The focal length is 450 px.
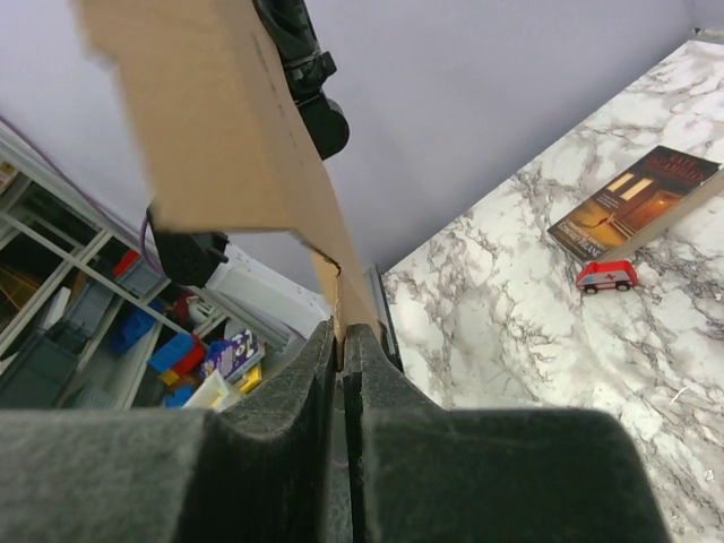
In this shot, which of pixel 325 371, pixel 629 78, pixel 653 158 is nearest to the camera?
pixel 325 371

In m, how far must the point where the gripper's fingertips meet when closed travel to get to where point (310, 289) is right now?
0.888

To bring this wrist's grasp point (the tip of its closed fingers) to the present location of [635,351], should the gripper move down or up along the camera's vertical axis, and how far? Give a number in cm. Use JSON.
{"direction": "down", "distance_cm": 7.0}

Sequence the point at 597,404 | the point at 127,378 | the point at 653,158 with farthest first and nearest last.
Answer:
the point at 127,378
the point at 653,158
the point at 597,404

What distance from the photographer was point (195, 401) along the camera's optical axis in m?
0.992

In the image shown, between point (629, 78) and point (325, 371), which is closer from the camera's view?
point (325, 371)

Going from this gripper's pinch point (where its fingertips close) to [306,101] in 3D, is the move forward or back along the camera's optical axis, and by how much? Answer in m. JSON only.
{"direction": "forward", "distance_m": 0.356}

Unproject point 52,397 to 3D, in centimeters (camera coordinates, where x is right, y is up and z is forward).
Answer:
(-135.5, -53.9, 191.4)

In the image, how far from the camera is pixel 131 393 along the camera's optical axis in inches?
92.55

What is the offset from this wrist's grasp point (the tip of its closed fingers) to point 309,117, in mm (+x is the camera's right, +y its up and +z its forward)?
(-56, 199, 364)

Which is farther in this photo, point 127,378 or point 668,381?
point 127,378

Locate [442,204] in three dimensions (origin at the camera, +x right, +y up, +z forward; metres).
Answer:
(0.165, 0.146, 0.937)

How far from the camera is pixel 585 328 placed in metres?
0.559

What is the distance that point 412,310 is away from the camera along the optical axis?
826 mm

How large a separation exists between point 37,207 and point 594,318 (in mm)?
2909

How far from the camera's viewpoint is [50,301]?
238.4cm

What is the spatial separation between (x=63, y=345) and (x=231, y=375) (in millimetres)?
1617

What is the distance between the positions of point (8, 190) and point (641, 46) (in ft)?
9.129

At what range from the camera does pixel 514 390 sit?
575 millimetres

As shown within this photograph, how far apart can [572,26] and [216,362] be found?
106.2 cm

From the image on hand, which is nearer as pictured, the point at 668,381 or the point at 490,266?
the point at 668,381

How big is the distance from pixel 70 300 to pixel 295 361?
2.787 m

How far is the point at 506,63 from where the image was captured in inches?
31.39

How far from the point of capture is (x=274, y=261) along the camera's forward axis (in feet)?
3.218

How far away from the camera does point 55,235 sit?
2.508 meters

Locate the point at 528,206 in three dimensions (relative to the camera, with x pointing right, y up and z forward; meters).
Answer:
(0.290, 0.118, 0.781)

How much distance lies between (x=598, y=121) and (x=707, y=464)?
23.84 inches
